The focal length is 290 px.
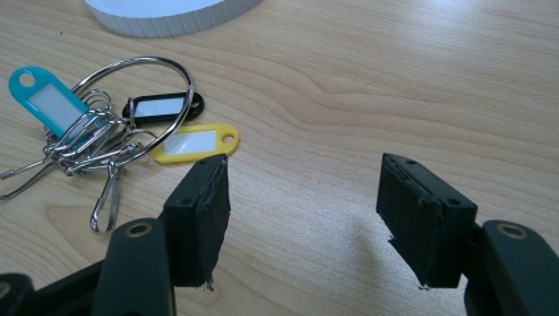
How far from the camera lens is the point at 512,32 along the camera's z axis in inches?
6.98

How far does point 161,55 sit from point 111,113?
63 mm

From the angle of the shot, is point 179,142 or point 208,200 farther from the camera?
point 179,142

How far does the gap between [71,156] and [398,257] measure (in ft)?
0.54

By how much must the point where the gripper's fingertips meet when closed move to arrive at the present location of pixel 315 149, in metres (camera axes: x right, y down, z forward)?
(0.010, -0.011, 0.036)

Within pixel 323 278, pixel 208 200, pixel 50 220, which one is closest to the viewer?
pixel 208 200

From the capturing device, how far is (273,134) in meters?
0.15

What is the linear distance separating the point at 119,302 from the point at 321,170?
108 millimetres

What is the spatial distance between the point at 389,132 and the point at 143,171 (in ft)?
0.43

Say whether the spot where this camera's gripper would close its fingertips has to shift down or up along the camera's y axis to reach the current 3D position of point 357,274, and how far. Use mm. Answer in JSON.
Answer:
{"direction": "down", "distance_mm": 41}

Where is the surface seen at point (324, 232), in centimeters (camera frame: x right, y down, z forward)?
(2.0, 3.3, 12.6)

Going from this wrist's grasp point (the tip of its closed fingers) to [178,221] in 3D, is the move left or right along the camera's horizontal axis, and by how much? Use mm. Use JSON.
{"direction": "left", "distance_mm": 31}

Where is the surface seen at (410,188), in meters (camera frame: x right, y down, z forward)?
(0.036, 0.009, 0.078)

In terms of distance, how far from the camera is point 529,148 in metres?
0.14

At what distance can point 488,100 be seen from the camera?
6.03 inches

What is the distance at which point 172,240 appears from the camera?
65mm

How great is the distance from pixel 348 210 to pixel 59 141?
6.03 inches

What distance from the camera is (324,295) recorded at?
11.4 cm

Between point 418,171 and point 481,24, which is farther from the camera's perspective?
point 481,24

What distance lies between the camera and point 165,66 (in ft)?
0.62

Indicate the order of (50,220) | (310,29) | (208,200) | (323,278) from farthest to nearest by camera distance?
(310,29), (50,220), (323,278), (208,200)

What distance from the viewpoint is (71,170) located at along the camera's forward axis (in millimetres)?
143

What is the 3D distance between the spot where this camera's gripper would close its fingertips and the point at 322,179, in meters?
0.03

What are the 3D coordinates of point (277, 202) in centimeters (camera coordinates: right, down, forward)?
(-0.1, 2.1, 13.5)

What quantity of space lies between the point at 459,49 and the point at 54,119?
0.23 m

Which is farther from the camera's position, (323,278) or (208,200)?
(323,278)

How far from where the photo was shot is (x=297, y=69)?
0.584 ft
